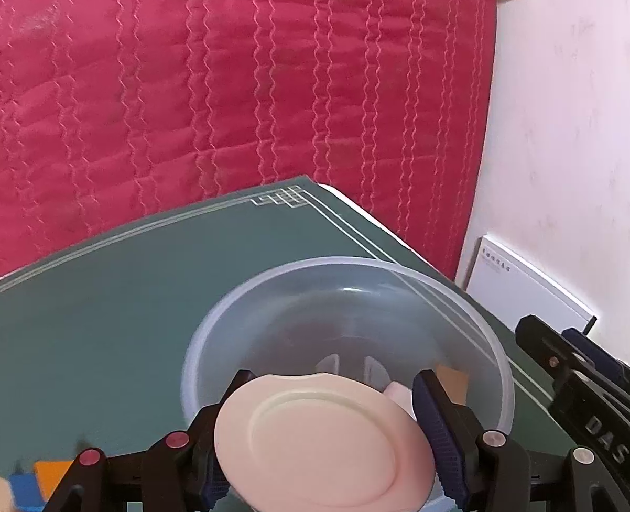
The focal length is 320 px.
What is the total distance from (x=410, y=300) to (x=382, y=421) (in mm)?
203

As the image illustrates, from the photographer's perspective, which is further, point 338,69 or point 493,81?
point 493,81

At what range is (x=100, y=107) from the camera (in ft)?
1.117

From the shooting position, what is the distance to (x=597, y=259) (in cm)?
53.7

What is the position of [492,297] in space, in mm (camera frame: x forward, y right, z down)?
(845, 525, 113)

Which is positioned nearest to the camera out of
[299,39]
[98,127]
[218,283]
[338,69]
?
[218,283]

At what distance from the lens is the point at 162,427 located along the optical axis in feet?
0.613

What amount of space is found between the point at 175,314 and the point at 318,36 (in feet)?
1.483

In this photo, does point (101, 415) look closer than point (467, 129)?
Yes

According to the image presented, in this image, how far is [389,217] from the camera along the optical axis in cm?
68.3

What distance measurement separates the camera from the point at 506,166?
699mm

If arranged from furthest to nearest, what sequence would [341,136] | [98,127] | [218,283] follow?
[341,136] → [98,127] → [218,283]

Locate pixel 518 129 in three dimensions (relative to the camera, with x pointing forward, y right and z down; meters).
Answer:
(0.632, 0.486, -0.327)

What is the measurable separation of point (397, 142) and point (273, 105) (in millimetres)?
262

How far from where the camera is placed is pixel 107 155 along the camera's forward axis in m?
0.379

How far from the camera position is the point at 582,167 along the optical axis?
1.703 feet

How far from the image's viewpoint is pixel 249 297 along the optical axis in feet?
0.837

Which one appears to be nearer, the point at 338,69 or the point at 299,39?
the point at 299,39

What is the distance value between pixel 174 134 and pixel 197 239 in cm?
17.2

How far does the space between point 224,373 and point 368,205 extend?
0.502 m

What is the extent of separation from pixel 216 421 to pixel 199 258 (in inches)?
11.72

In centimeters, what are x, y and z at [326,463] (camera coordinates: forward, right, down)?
(7.3, 0.2, 5.4)

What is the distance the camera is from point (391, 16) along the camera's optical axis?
1.490ft
